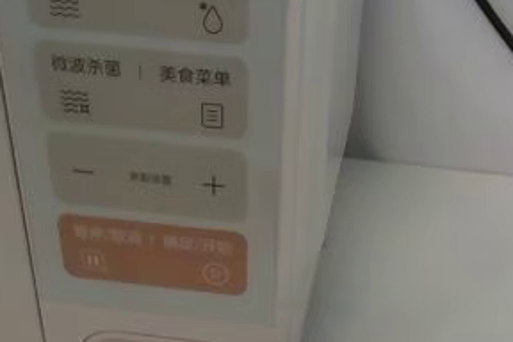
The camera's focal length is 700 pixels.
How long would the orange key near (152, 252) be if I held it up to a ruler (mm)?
About 58 millimeters
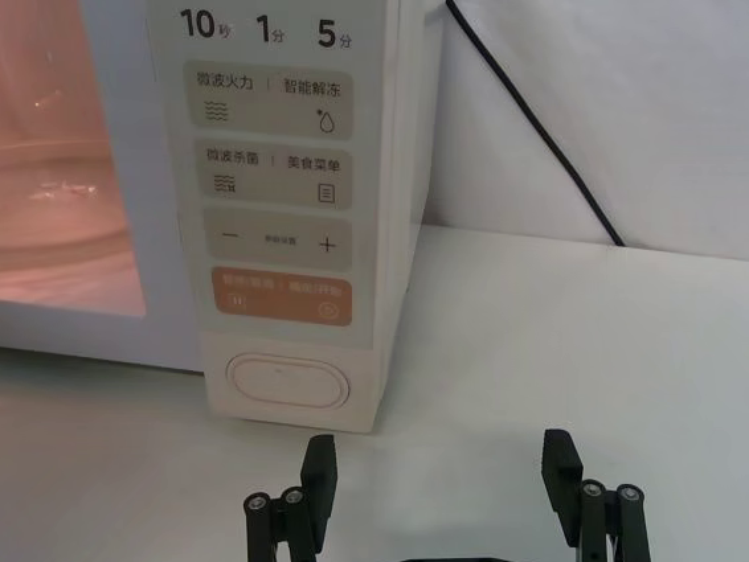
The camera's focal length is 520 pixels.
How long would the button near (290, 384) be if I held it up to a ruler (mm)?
About 56 millimeters
